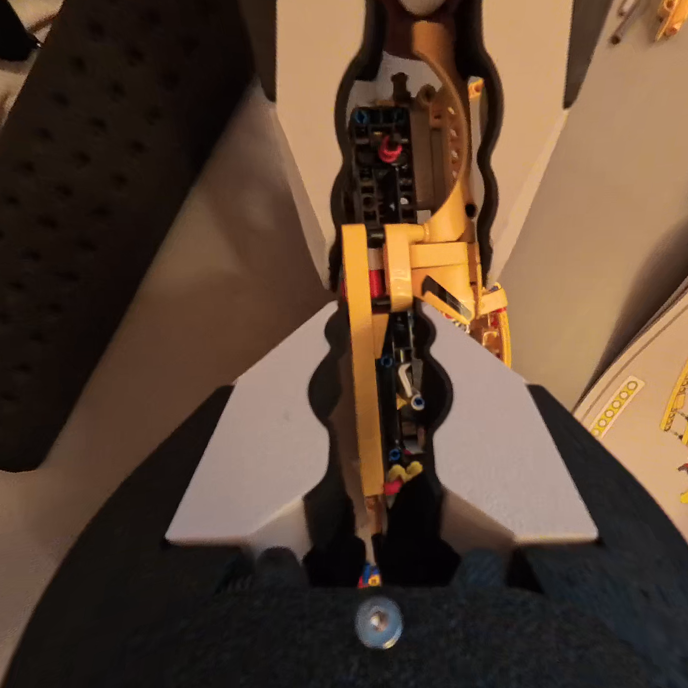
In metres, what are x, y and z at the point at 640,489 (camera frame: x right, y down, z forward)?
(0.053, 0.026, 0.064)

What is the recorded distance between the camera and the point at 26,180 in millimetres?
250

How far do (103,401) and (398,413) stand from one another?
222 millimetres

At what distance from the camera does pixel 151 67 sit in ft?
0.778

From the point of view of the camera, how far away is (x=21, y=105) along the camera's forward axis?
0.245 metres

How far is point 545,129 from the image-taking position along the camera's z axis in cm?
11.7

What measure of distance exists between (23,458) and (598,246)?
39.9 centimetres

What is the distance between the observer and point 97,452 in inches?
11.46

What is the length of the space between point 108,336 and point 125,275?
0.043m

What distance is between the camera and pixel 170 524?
0.223 ft

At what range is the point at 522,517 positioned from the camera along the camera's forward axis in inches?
2.45

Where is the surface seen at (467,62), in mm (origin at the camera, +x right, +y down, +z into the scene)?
(42, -94, 130)

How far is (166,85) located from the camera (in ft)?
0.781

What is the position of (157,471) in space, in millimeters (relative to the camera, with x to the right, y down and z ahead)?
(-34, 24, 78)

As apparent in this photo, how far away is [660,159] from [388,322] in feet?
0.780

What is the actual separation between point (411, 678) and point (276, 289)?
0.792ft

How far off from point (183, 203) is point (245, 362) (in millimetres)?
107

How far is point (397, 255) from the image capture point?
13.8cm
